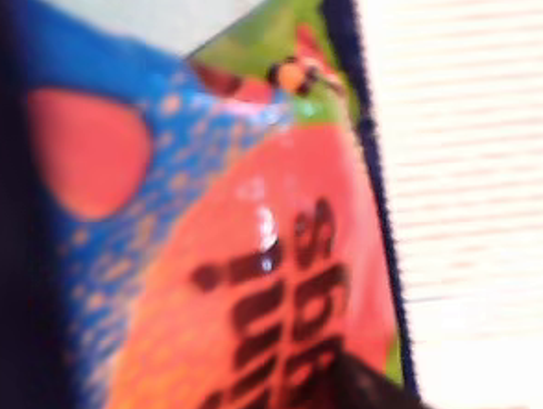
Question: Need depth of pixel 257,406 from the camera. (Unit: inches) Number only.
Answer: 4.2

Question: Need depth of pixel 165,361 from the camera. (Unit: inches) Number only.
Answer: 4.0

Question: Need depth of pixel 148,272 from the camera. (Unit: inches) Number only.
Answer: 3.9

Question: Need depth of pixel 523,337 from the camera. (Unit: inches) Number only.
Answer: 6.8

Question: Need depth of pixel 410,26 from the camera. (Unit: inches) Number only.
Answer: 6.4

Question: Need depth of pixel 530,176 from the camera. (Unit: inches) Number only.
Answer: 6.7

